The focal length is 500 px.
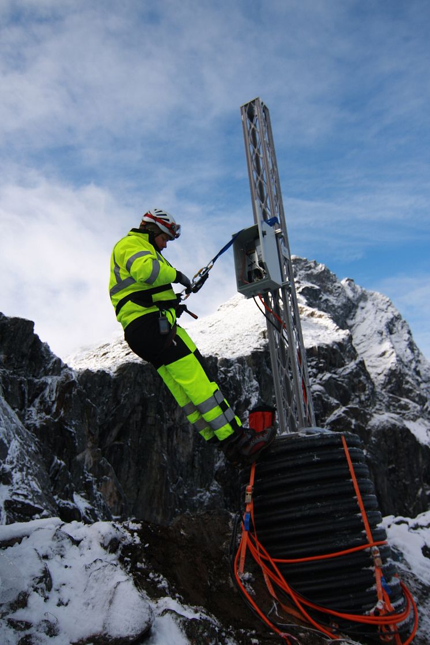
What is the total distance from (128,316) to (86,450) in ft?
81.1

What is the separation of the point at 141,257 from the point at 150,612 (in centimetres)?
266

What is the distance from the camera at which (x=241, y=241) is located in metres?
6.50

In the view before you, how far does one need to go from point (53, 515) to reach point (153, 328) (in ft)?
23.9

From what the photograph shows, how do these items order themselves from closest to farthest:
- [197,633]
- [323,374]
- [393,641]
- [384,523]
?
1. [197,633]
2. [393,641]
3. [384,523]
4. [323,374]

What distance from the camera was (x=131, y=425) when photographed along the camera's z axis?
3512 cm

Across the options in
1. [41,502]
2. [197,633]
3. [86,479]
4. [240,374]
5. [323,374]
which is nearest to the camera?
[197,633]

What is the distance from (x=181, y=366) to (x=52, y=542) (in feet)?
5.69

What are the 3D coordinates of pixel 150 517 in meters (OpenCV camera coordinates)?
(-4.27, 12.96, 33.56)

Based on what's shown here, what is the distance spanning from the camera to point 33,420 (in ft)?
73.7

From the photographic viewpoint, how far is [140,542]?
3455 millimetres

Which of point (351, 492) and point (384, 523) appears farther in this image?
point (384, 523)

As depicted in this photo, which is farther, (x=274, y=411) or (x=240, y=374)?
(x=240, y=374)

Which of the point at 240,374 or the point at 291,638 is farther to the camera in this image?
the point at 240,374

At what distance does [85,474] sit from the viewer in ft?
82.2

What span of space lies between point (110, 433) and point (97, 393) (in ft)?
9.38

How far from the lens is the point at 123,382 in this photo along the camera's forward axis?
35344 mm

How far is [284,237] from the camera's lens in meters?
6.86

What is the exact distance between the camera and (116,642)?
233 cm

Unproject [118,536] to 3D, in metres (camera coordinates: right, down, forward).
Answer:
(-0.64, 1.41, 3.32)

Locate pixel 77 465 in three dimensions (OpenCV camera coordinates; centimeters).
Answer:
(-669, 695, 2455)

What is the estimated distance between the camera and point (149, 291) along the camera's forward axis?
443cm

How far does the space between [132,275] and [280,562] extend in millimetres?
2538
